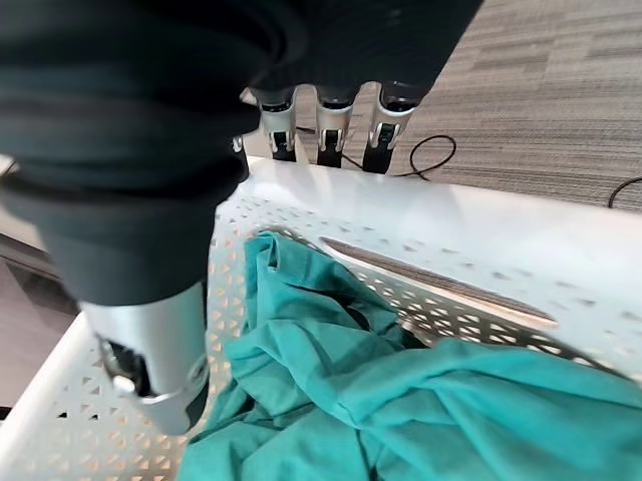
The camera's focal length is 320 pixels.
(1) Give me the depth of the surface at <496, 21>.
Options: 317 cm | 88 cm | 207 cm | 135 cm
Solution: 88 cm
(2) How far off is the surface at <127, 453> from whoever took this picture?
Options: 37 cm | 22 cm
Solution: 22 cm
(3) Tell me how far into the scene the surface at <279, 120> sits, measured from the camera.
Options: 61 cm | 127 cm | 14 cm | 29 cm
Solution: 14 cm
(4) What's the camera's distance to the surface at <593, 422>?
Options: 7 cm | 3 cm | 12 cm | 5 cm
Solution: 12 cm
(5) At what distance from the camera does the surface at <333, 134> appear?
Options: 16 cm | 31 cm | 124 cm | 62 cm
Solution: 16 cm
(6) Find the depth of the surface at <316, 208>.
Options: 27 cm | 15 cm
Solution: 15 cm
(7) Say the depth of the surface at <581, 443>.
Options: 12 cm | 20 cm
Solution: 12 cm
